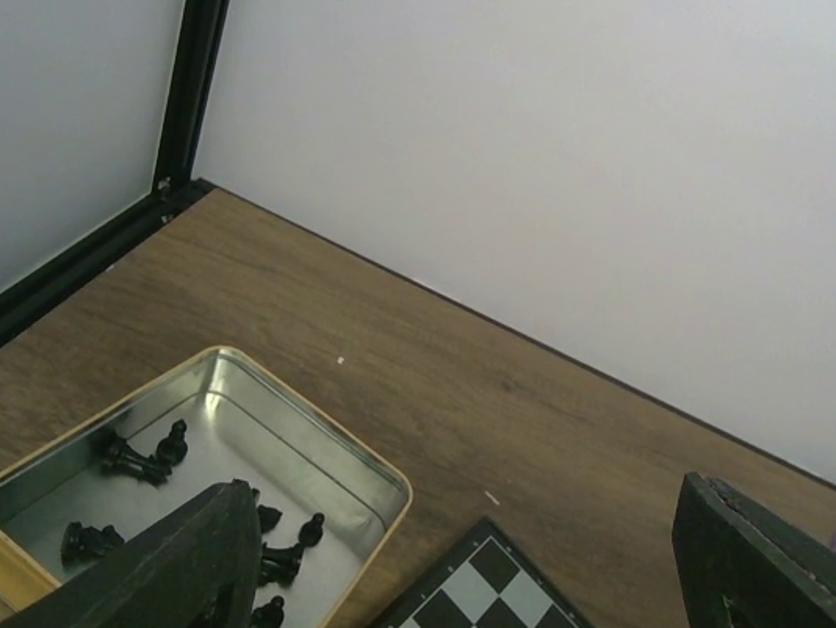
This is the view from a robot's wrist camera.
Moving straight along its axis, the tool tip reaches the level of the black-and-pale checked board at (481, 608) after 0.217 meters.
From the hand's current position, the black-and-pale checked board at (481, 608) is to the right.
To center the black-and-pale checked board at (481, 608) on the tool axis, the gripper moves 0.010 meters to the right and 0.300 meters down.
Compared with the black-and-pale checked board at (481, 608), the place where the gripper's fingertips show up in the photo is higher.
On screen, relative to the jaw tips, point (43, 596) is lower.
